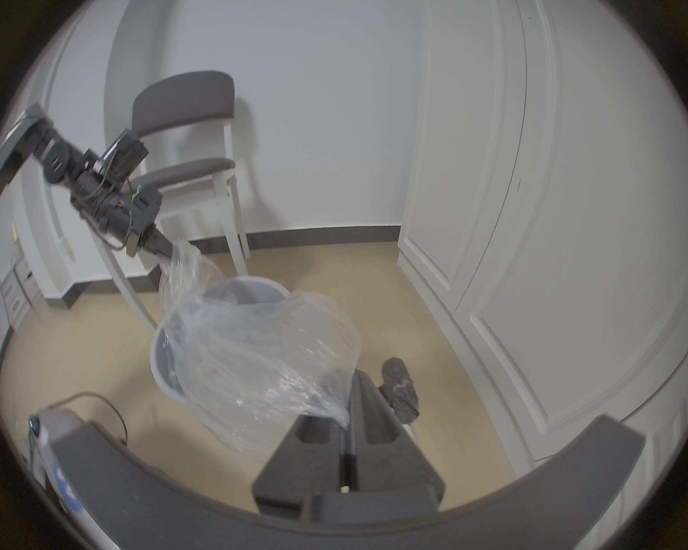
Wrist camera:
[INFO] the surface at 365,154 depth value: 0.71 meters
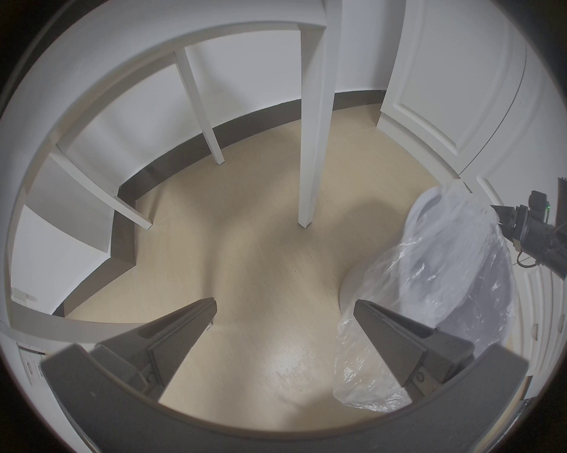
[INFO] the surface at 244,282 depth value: 0.32 meters
